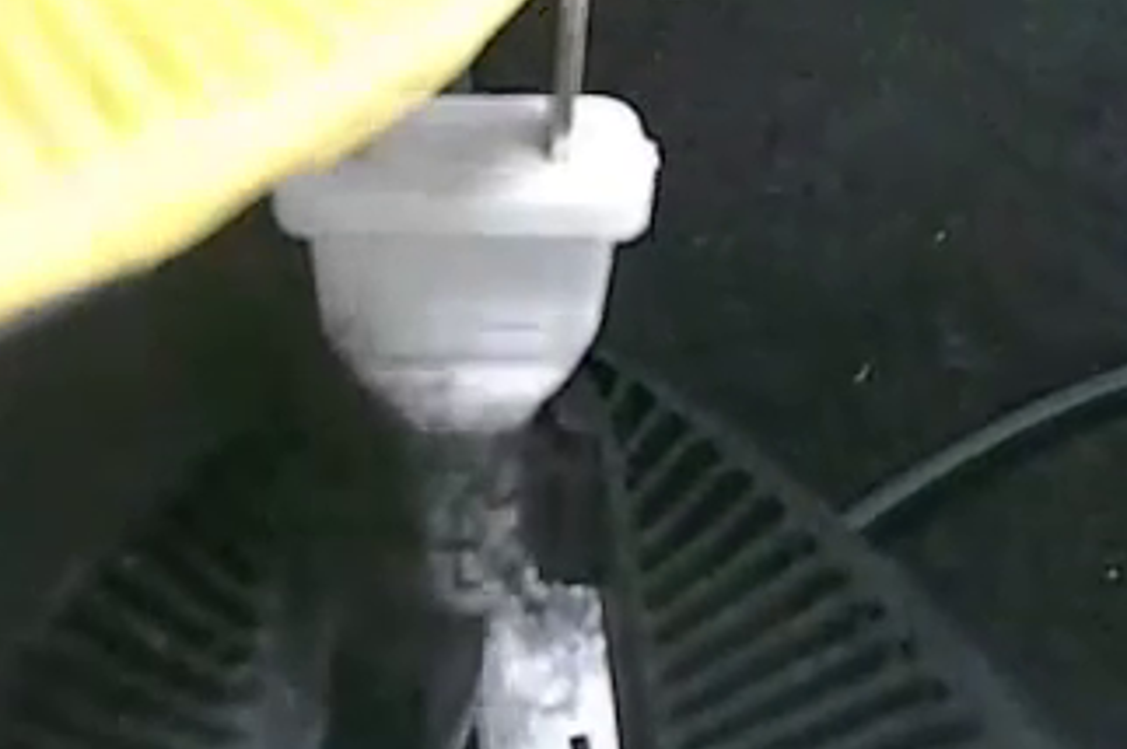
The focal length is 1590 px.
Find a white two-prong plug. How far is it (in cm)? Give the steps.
Position in the image: (470, 253)
Edge pixels: (334, 342), (659, 163)
Span in pixels = √((659 − 334)² + (342 − 163)²) = 371 px
Physical span ≈ 2.8 cm
Depth = focal length × physical span / span in pixels = 1590 × 2.8 / 371 = 12.0 cm
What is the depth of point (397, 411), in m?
0.12
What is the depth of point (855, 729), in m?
0.09
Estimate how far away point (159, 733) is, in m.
0.09
